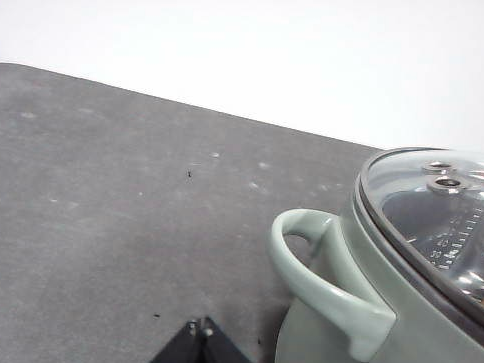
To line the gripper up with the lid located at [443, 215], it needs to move one hundred forty-seven millimetres right.
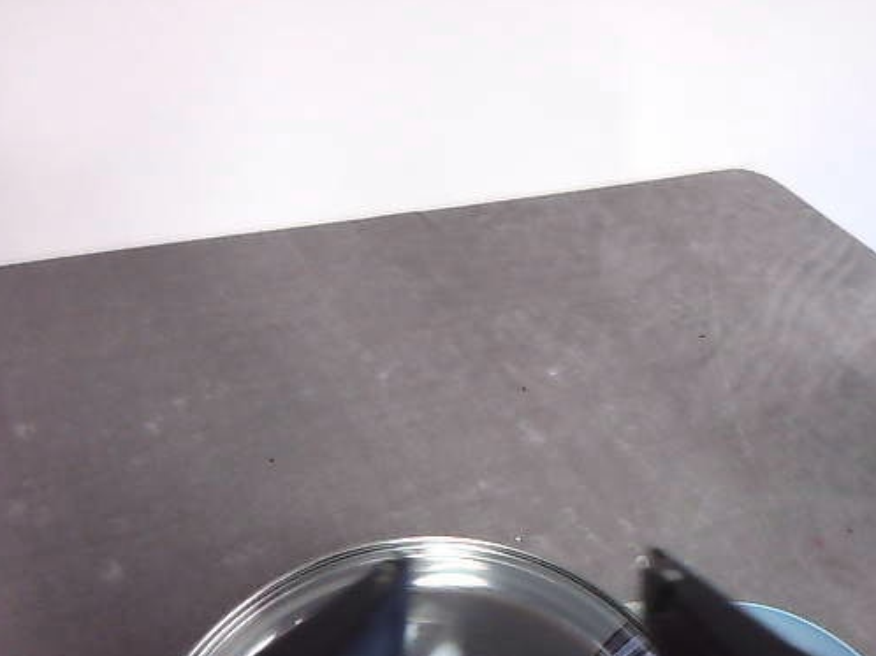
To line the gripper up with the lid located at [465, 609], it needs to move thirty-two millimetres left.
